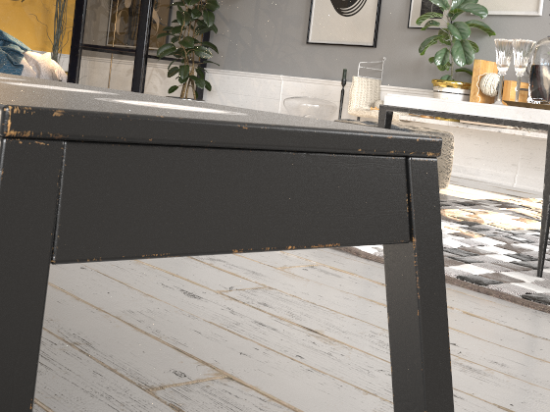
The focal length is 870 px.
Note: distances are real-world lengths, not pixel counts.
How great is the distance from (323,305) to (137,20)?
5.93 m

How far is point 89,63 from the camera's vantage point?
761 cm

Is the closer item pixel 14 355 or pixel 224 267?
pixel 14 355

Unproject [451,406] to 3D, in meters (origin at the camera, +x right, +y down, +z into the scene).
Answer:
(0.15, 0.17, 0.76)

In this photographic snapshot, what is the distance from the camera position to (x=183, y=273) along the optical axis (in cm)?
222

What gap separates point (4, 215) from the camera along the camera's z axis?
1.66ft

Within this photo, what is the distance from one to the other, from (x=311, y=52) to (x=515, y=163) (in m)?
2.29

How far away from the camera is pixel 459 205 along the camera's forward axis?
13.5ft

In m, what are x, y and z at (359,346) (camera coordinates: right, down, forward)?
(0.17, 0.27, 1.73)

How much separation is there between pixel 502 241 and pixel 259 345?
1688mm

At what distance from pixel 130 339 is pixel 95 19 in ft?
20.8

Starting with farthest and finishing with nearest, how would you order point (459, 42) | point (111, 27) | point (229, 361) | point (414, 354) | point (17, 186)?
point (111, 27) → point (459, 42) → point (229, 361) → point (414, 354) → point (17, 186)

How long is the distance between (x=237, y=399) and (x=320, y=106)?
216 inches

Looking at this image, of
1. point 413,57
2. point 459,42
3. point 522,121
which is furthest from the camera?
point 413,57

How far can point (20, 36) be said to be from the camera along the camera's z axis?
10.0m

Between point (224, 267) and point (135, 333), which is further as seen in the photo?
point (224, 267)

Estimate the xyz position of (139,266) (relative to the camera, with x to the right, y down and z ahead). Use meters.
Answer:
(-0.34, 0.15, 2.26)

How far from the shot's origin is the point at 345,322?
6.22ft

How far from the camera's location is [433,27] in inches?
246

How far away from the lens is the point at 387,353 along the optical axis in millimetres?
1699

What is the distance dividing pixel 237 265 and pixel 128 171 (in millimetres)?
1823

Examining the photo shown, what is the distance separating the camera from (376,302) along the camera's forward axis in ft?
6.89

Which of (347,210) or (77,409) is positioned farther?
(77,409)
